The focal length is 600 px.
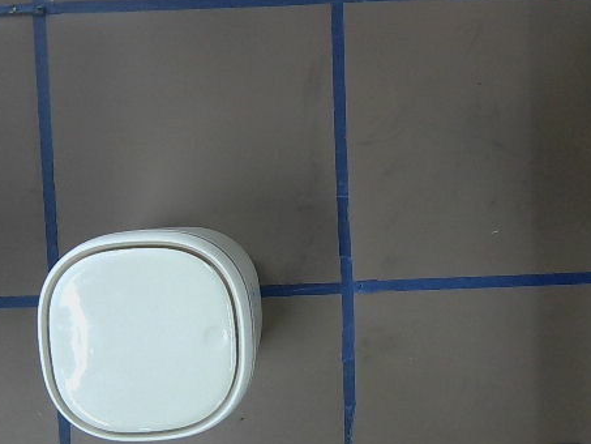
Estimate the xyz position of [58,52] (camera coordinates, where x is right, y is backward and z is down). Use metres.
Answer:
(-0.191, -0.498, -0.136)

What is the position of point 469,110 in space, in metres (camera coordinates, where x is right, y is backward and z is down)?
(0.142, -0.489, -0.091)

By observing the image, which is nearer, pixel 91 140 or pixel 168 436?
pixel 168 436

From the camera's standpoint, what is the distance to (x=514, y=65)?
486 millimetres

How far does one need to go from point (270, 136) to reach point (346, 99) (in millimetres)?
68

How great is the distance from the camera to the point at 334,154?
1.626 feet

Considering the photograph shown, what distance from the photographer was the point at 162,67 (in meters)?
0.496

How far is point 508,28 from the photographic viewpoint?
0.484m

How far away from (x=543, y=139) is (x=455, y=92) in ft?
0.268

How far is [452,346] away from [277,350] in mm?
147

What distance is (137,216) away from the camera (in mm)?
503

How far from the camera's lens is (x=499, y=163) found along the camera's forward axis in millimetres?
491

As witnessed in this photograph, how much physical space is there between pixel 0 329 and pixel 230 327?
9.83 inches

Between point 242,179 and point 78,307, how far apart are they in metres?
0.175

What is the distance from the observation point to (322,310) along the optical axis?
50.3cm

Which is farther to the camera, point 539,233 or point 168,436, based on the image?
point 539,233

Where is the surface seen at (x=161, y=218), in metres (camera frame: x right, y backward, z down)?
(-0.111, -0.503, -0.003)

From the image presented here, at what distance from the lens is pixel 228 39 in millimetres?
493

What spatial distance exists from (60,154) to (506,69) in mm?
370

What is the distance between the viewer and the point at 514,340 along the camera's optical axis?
498 mm

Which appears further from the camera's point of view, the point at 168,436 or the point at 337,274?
the point at 337,274
